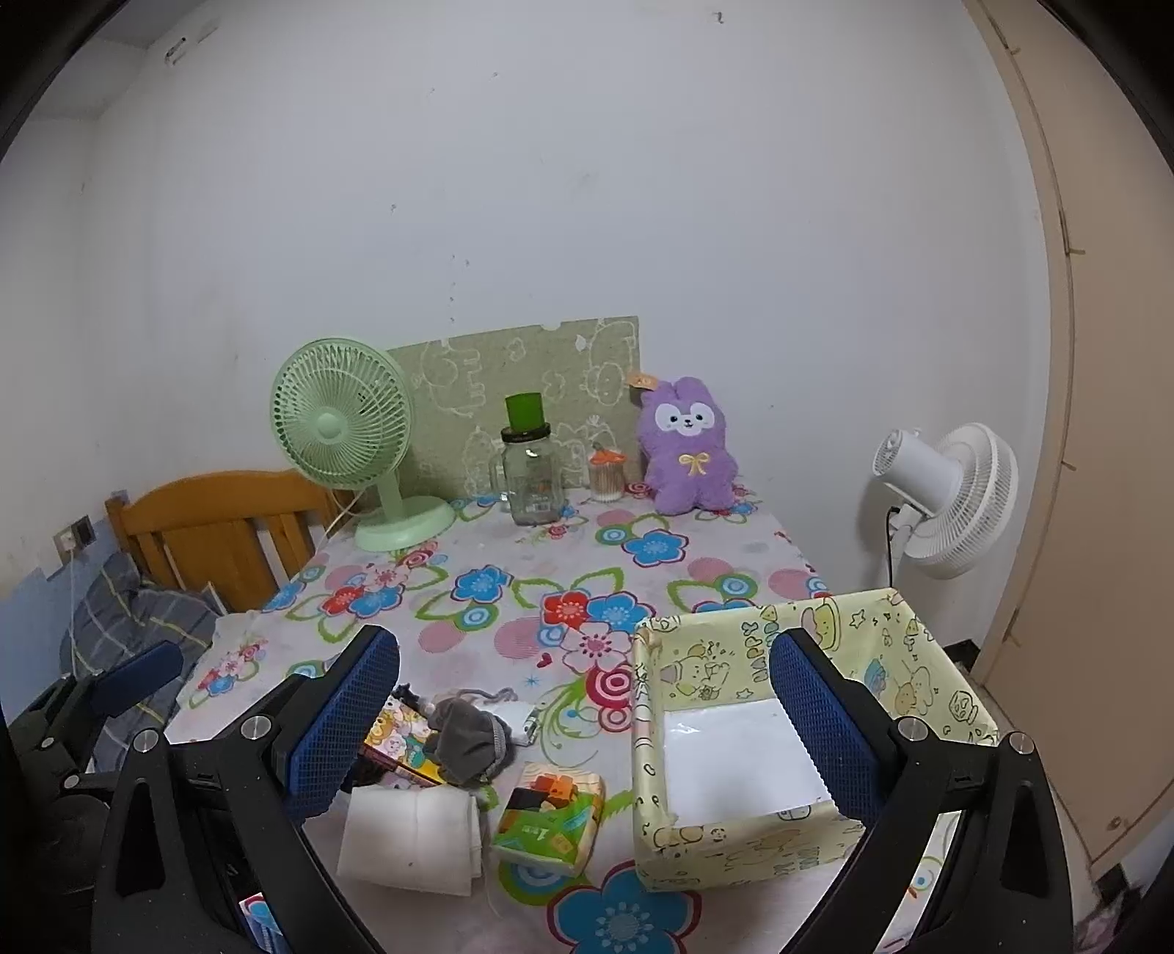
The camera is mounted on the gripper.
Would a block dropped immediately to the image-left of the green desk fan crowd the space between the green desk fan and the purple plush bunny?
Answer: no
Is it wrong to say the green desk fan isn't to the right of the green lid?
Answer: no
